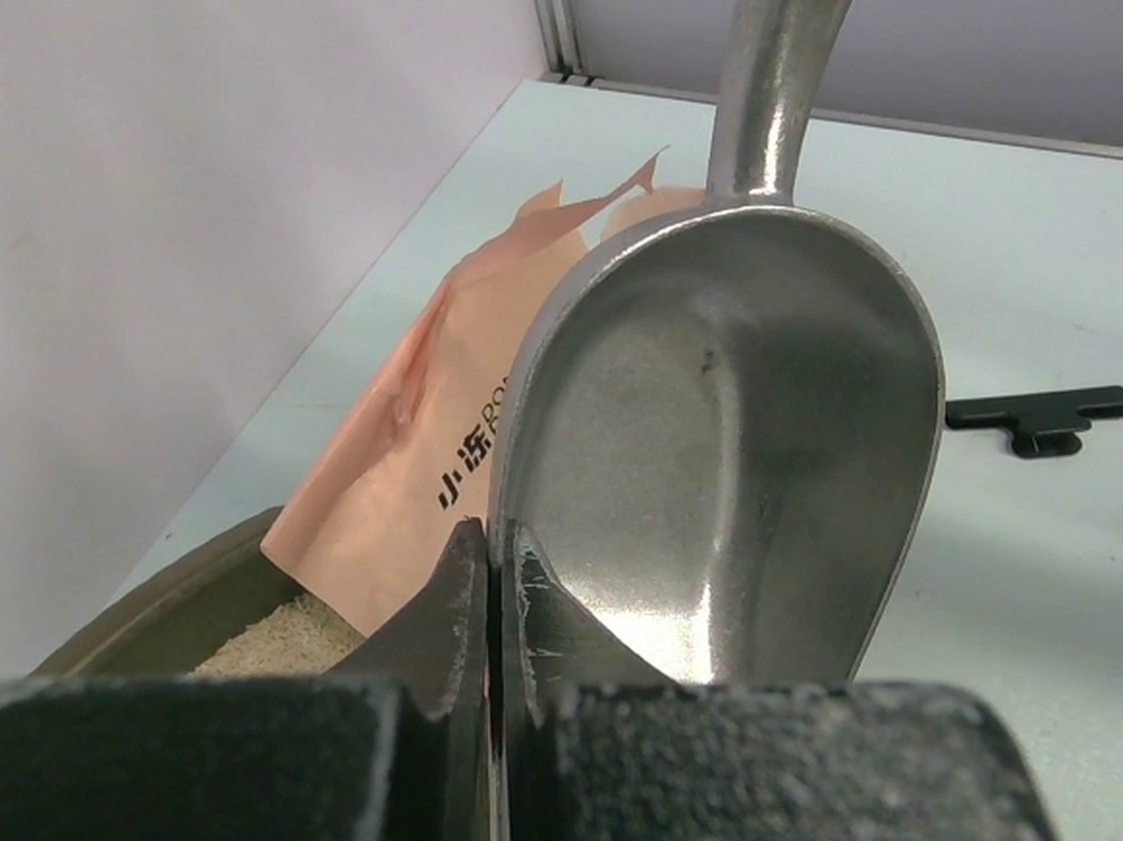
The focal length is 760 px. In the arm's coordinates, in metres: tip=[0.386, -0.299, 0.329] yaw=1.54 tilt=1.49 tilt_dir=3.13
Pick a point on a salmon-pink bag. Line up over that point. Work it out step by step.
Salmon-pink bag: at (361, 533)
Spot straight below the gripper: (658, 809)
Offset right in the picture: about -0.063 m
Offset up in the picture: about 0.043 m
Picture right, in the arm's axes = (cos(yaw), sin(yaw)) = (cos(1.54), sin(1.54)) = (0.031, 1.000)
Picture up, in the arm's axes = (-sin(yaw), cos(yaw)) = (-1.000, 0.031)
Move = offset right * picture right + offset up * picture up = -0.063 * (0.031, 1.000) + 0.043 * (-1.000, 0.031) = (-0.045, -0.062) m
Goal = tip + move = (0.386, -0.299) + (-0.045, -0.062) = (0.341, -0.361) m
Distance to move = sqrt((-0.045)^2 + (-0.062)^2) = 0.077 m
Already lined up (within 0.02 m)? 0.077 >= 0.02, so no
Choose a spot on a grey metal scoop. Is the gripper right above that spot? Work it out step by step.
Grey metal scoop: at (718, 434)
Spot straight below the gripper: (658, 809)
Offset right in the picture: about 0.046 m
Offset up in the picture: about 0.030 m
Picture right, in the arm's axes = (cos(yaw), sin(yaw)) = (cos(1.54), sin(1.54)) = (0.031, 1.000)
Picture up, in the arm's axes = (-sin(yaw), cos(yaw)) = (-1.000, 0.031)
Move = offset right * picture right + offset up * picture up = 0.046 * (0.031, 1.000) + 0.030 * (-1.000, 0.031) = (-0.029, 0.047) m
Goal = tip + move = (0.386, -0.299) + (-0.029, 0.047) = (0.357, -0.252) m
Distance to move = sqrt((-0.029)^2 + 0.047^2) = 0.055 m
Lined up (within 0.02 m)? 0.055 >= 0.02, so no
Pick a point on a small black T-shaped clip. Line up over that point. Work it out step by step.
Small black T-shaped clip: at (1042, 425)
Spot straight below the gripper: (658, 809)
Offset right in the picture: about 0.252 m
Offset up in the picture: about 0.196 m
Picture right, in the arm's axes = (cos(yaw), sin(yaw)) = (cos(1.54), sin(1.54)) = (0.031, 1.000)
Picture up, in the arm's axes = (-sin(yaw), cos(yaw)) = (-1.000, 0.031)
Move = offset right * picture right + offset up * picture up = 0.252 * (0.031, 1.000) + 0.196 * (-1.000, 0.031) = (-0.188, 0.258) m
Goal = tip + move = (0.386, -0.299) + (-0.188, 0.258) = (0.198, -0.041) m
Distance to move = sqrt((-0.188)^2 + 0.258^2) = 0.319 m
Already lined up (within 0.02 m)? 0.319 >= 0.02, so no
